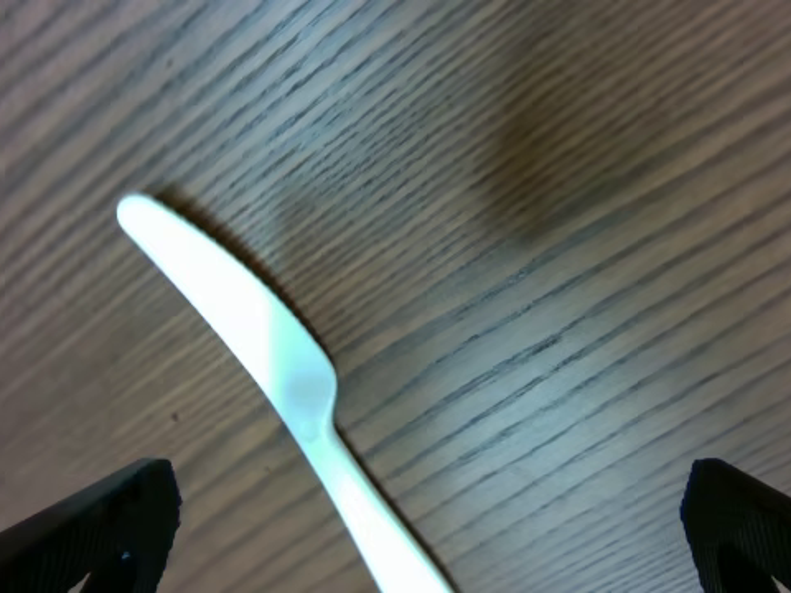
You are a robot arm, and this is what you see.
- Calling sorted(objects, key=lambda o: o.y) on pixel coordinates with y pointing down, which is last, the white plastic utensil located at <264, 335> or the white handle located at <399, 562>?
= the white handle
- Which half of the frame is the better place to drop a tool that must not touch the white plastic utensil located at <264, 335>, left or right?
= right
